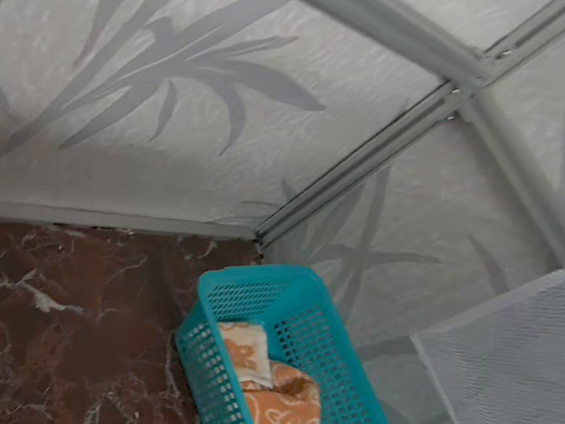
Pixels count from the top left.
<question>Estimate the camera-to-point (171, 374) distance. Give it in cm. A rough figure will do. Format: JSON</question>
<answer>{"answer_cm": 63}</answer>
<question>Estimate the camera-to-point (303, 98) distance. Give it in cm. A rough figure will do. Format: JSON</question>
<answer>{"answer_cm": 71}</answer>
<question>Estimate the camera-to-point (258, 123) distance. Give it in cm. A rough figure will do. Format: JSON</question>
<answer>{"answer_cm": 72}</answer>
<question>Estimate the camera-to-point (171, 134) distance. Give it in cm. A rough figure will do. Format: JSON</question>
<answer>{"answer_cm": 65}</answer>
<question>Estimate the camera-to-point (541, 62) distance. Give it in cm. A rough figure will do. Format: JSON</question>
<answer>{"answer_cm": 78}</answer>
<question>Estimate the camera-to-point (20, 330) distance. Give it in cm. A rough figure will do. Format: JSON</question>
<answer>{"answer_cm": 50}</answer>
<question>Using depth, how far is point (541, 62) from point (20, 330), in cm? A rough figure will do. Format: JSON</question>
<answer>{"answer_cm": 71}</answer>
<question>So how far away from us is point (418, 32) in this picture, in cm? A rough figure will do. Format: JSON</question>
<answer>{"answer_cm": 64}</answer>
